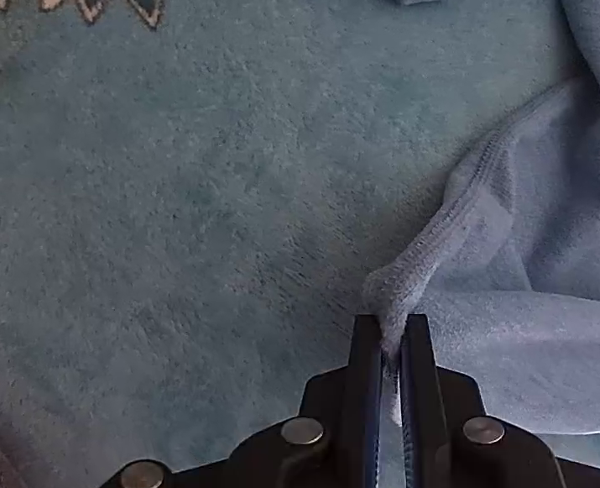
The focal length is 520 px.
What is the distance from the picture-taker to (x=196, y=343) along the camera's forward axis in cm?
16.5

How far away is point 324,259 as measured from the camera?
0.574 ft

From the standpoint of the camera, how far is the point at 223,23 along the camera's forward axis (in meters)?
0.155

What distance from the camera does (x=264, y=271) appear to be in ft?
0.558

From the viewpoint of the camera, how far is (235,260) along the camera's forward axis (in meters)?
0.167

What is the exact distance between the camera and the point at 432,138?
182 millimetres

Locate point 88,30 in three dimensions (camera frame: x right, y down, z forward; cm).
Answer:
(-6.8, -6.3, 14.1)

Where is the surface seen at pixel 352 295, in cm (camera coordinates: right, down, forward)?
(1.8, 1.8, 17.8)

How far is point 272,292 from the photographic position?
17.1 centimetres

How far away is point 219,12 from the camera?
6.06 inches

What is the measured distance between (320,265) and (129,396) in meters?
0.078

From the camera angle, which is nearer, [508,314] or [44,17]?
[44,17]

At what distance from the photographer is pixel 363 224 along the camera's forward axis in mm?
177

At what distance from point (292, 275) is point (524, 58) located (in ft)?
0.427

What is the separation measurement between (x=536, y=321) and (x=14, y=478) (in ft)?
0.678

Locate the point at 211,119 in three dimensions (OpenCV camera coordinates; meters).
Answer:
(-0.028, -0.038, 0.158)

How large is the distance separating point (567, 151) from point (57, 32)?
8.41 inches

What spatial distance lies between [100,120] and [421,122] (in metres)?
0.111

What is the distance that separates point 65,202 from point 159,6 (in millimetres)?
67

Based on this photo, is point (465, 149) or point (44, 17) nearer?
point (44, 17)
